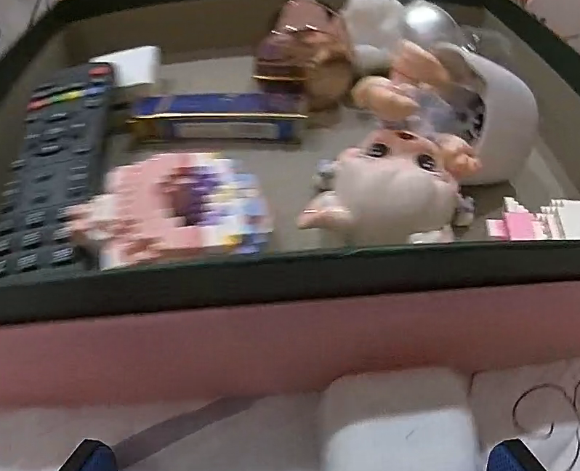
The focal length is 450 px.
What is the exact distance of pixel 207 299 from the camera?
88 millimetres

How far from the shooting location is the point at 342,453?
0.098m

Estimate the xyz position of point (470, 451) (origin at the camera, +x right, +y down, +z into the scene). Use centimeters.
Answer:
(4.7, 5.4, 9.9)

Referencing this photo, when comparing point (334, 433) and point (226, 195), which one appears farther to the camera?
point (226, 195)

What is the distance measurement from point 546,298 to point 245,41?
236mm

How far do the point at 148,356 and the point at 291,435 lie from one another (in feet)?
0.152

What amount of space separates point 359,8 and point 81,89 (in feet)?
0.446

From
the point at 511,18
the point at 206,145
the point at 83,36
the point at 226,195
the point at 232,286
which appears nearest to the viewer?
the point at 232,286

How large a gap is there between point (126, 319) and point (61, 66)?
0.232 meters

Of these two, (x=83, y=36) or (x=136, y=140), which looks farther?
(x=83, y=36)

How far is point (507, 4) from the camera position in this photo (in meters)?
0.224

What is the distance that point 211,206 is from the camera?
138mm

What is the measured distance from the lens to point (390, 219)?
12.8cm

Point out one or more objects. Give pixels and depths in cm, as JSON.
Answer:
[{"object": "pink box", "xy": [280, 346], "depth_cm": 10.1}, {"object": "remote", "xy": [55, 179], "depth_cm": 15.1}, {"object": "white earbud case", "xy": [397, 455], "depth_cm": 9.7}]

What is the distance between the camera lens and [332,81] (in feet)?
0.683

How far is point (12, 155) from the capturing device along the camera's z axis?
7.43 inches

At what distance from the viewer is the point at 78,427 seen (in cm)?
11.5

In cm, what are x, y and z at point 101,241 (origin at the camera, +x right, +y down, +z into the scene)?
(-5.6, 0.0, 12.5)
